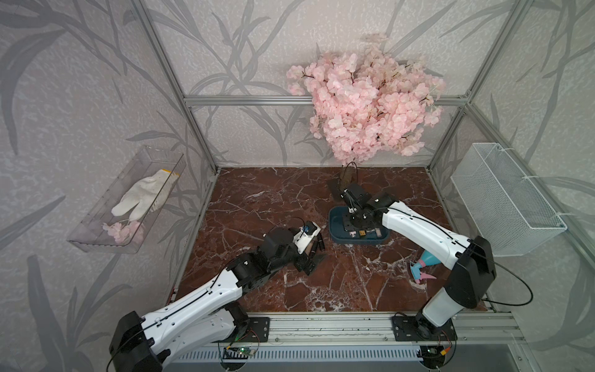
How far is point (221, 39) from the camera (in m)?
0.81
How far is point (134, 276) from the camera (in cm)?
73.3
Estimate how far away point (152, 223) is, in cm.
64.4
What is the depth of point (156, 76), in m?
0.83
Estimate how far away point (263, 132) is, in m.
1.11
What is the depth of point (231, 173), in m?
1.22
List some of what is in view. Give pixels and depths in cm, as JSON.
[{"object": "right circuit board with wires", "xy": [432, 356], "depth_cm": 71.7}, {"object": "pink cherry blossom tree", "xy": [367, 100], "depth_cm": 61.0}, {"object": "pink flower sprig on shelf", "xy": [134, 232], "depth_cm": 56.9}, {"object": "white wire mesh basket", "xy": [516, 213], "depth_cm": 61.5}, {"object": "white work glove", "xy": [146, 194], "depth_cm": 68.9}, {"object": "aluminium front rail", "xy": [484, 328], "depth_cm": 76.8}]
